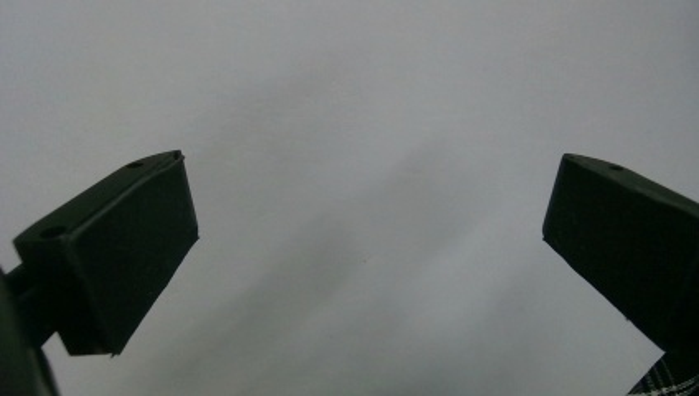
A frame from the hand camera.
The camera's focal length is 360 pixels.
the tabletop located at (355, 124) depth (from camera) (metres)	0.170
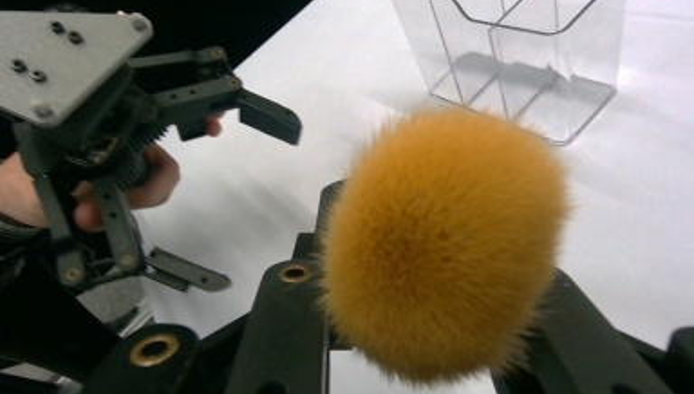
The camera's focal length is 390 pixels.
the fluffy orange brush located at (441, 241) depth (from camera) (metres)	0.052
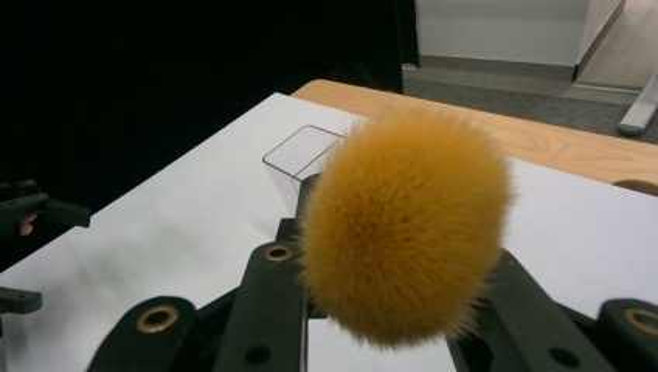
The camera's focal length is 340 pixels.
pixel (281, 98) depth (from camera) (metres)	0.625
